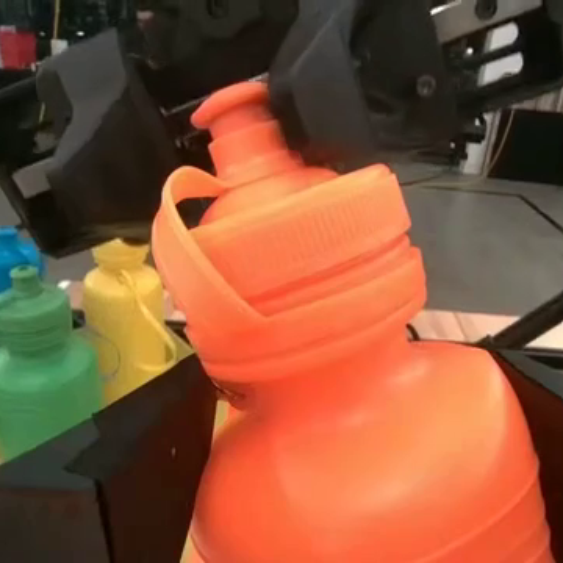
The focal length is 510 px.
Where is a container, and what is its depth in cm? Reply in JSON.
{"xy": [121, 290], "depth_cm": 43.3}
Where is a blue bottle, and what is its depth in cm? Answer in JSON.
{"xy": [10, 251], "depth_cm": 39.0}
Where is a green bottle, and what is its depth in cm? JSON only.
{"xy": [41, 372], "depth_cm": 33.1}
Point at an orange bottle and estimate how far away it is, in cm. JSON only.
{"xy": [371, 466], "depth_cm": 7.8}
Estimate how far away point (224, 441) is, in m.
0.089
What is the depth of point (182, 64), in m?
0.156
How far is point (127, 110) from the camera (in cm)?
12.3
